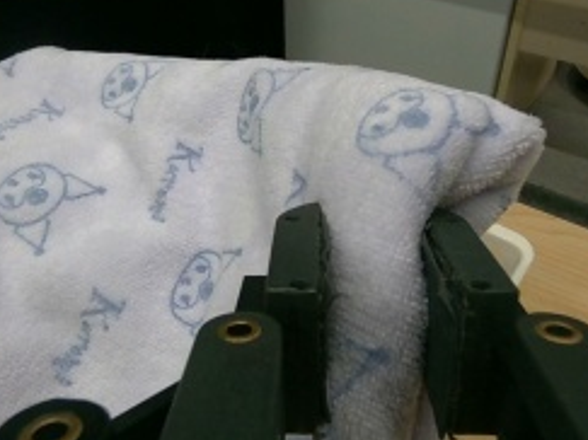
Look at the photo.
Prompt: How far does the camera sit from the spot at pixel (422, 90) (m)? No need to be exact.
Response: 0.10

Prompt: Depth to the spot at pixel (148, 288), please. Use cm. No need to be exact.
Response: 12

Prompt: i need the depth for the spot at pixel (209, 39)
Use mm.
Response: 1278

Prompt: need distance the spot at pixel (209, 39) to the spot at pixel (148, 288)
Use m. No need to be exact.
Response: 1.26

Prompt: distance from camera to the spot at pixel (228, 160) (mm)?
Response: 138

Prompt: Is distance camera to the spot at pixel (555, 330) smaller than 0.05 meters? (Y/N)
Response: N

